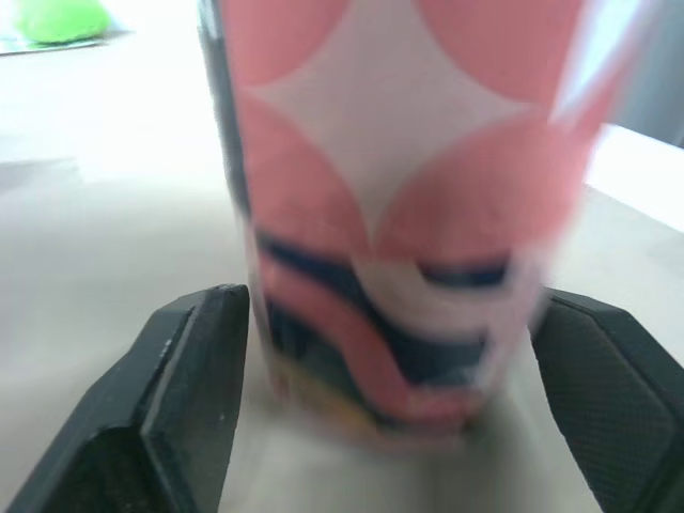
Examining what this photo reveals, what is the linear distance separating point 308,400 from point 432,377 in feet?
0.097

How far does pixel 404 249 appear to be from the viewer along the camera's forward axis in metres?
0.061

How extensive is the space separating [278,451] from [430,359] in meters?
0.042

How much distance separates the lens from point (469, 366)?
0.255 feet

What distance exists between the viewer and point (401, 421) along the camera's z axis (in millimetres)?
84

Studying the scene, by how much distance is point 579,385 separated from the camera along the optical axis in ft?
0.248

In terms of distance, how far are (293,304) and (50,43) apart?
57.4cm

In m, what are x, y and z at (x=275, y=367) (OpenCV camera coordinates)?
(-0.015, 0.024, 0.094)

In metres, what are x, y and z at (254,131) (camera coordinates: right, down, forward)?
(-0.013, -0.018, 0.061)

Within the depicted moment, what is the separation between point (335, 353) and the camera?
7.6 centimetres

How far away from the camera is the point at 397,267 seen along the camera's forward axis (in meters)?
0.062

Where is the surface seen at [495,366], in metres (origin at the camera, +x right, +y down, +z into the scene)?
(0.031, 0.021, 0.083)

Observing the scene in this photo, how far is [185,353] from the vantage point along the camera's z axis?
0.210 ft

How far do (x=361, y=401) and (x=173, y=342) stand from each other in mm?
37

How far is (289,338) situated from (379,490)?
0.036m

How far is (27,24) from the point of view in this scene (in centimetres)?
48.3

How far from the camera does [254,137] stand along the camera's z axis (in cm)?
6.1

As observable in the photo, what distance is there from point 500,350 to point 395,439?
29 mm
